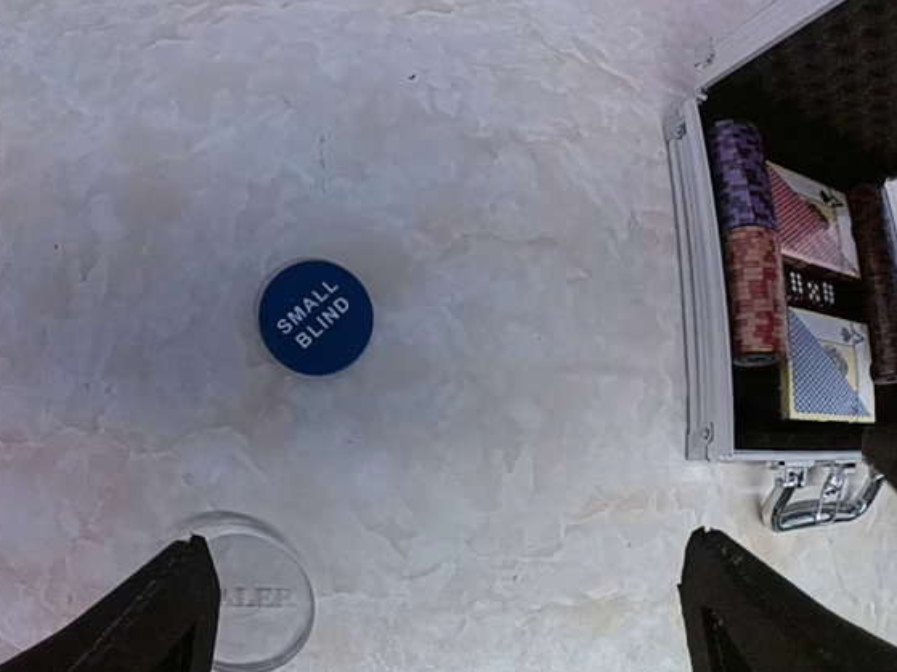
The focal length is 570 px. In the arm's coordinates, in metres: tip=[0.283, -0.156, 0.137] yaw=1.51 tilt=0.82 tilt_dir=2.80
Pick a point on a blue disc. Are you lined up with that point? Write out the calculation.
Blue disc: at (315, 305)
Going straight down, the gripper lands at: (353, 522)
Offset right in the picture ≈ -0.017 m
Offset up in the picture ≈ 0.089 m
Picture right, in the arm's axes = (cos(yaw), sin(yaw)) = (cos(1.51), sin(1.51)) = (0.061, 0.998)
Picture up, in the arm's axes = (-sin(yaw), cos(yaw)) = (-0.998, 0.061)
Move = offset right * picture right + offset up * picture up = -0.017 * (0.061, 0.998) + 0.089 * (-0.998, 0.061) = (-0.090, -0.012) m
Goal = tip + move = (0.283, -0.156) + (-0.090, -0.012) = (0.193, -0.168) m
Length of the move = sqrt((-0.090)^2 + (-0.012)^2) = 0.091 m
Lined up (within 0.02 m)? 0.091 >= 0.02, so no
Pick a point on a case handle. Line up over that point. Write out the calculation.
Case handle: at (782, 514)
Going straight down, the gripper lands at: (353, 522)
Offset right in the picture ≈ 0.225 m
Offset up in the picture ≈ -0.016 m
Picture right, in the arm's axes = (cos(yaw), sin(yaw)) = (cos(1.51), sin(1.51)) = (0.061, 0.998)
Picture up, in the arm's axes = (-sin(yaw), cos(yaw)) = (-0.998, 0.061)
Move = offset right * picture right + offset up * picture up = 0.225 * (0.061, 0.998) + (-0.016) * (-0.998, 0.061) = (0.030, 0.224) m
Goal = tip + move = (0.283, -0.156) + (0.030, 0.224) = (0.313, 0.068) m
Length of the move = sqrt(0.030^2 + 0.224^2) = 0.226 m
Lined up already (within 0.02 m)? 0.226 >= 0.02, so no
